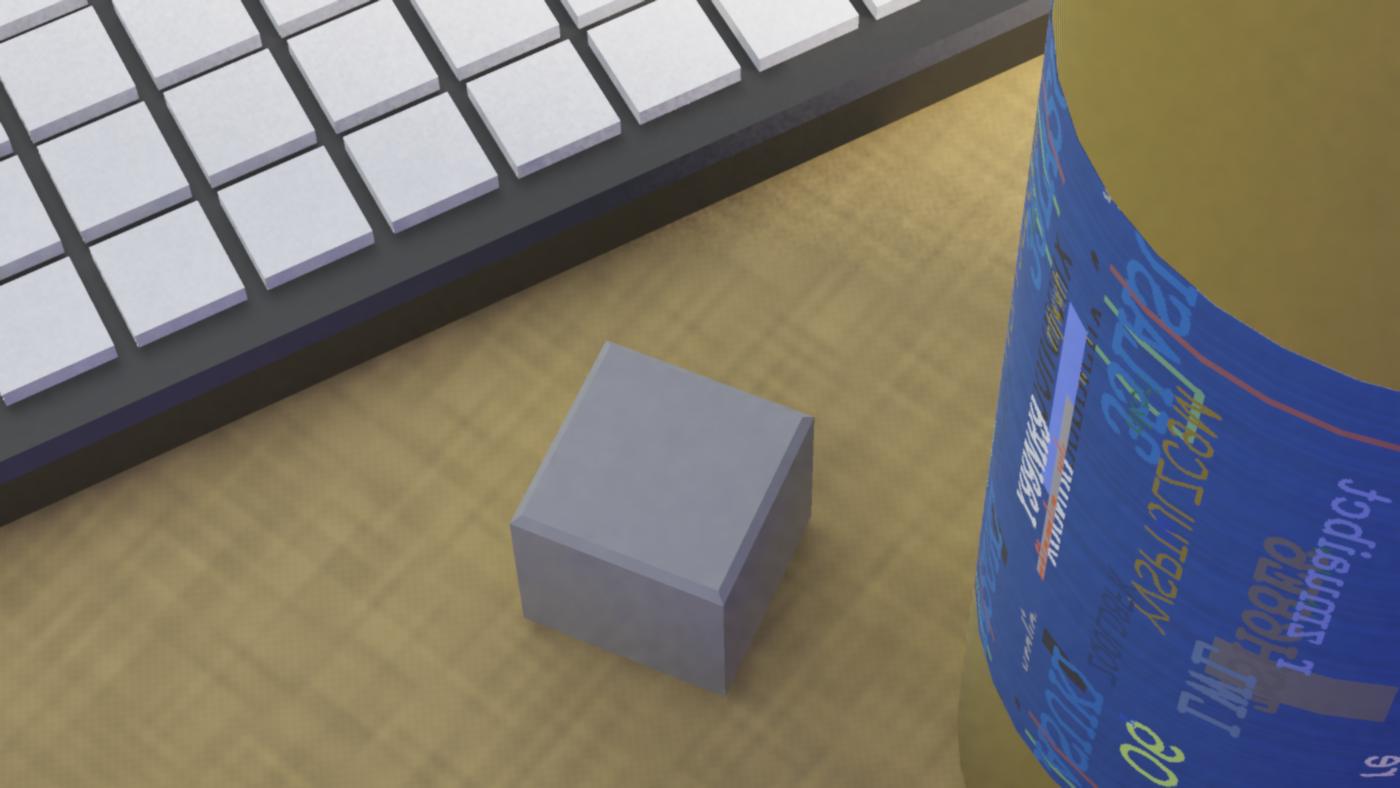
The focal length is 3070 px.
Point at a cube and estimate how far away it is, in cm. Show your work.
Pixel: (664, 517)
Edge pixels: (609, 650), (714, 381)
Size in the image = √((714 - 609)² + (650 - 381)²) = 289 px
Actual size ≈ 3.9 cm
Depth = focal length × actual size / size in the image = 3070 × 3.9 / 289 = 41.4 cm
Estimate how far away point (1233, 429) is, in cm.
26.6
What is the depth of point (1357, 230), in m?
0.233
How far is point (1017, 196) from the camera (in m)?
0.439
